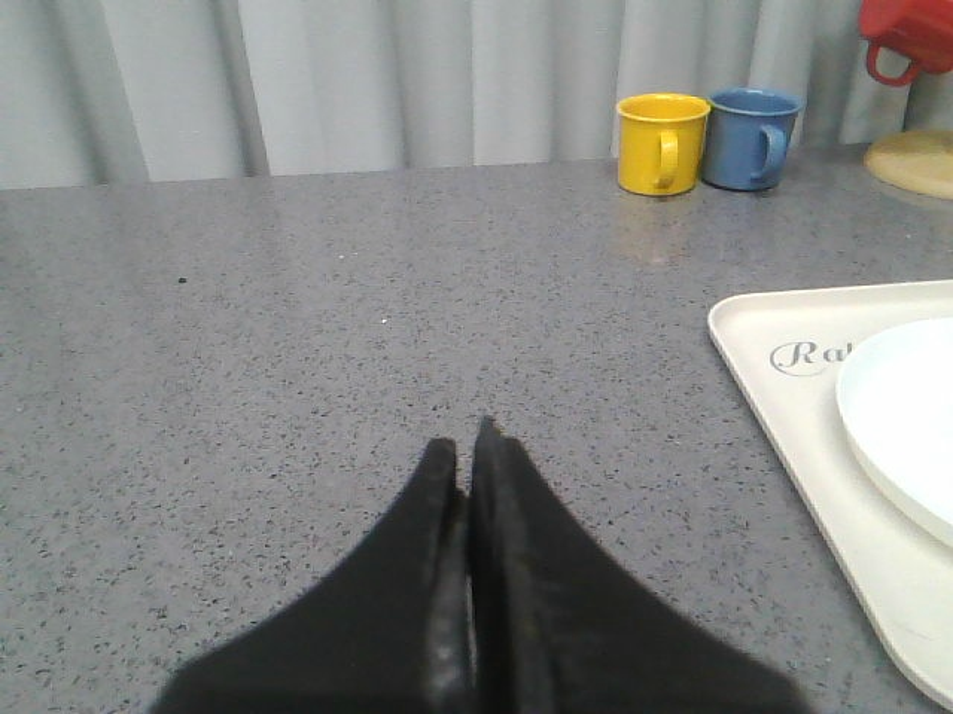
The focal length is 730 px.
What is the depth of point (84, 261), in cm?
56.1
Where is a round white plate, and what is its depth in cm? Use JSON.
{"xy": [895, 383], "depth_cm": 37.8}
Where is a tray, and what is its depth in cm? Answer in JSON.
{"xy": [782, 342], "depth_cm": 42.4}
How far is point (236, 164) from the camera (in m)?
0.703
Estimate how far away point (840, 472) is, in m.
0.336
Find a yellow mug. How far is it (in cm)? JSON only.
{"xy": [660, 125], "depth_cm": 58.4}
